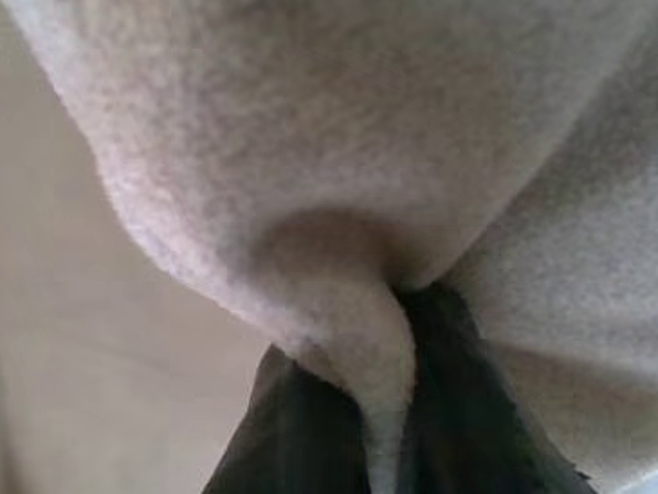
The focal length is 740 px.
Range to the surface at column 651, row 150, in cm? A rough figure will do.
8 cm from the camera.
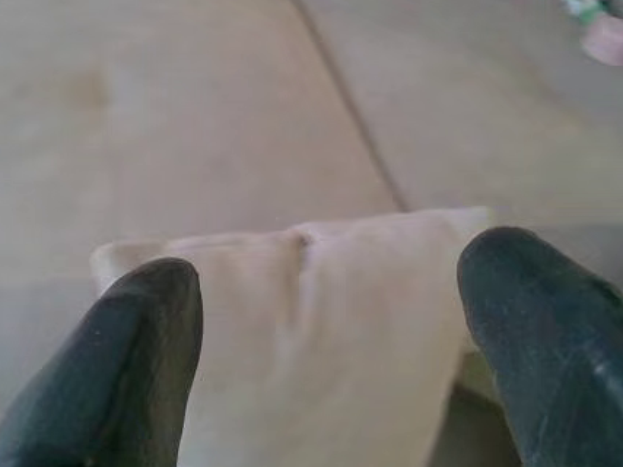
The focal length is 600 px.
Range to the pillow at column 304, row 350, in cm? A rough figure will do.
37 cm from the camera.
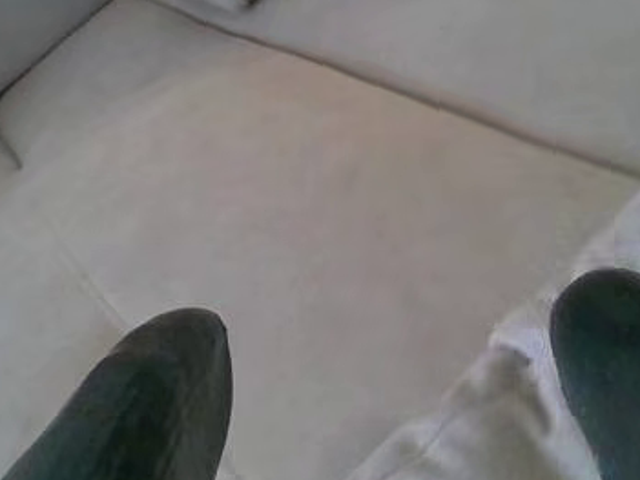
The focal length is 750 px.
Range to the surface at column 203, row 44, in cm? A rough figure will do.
85 cm from the camera.
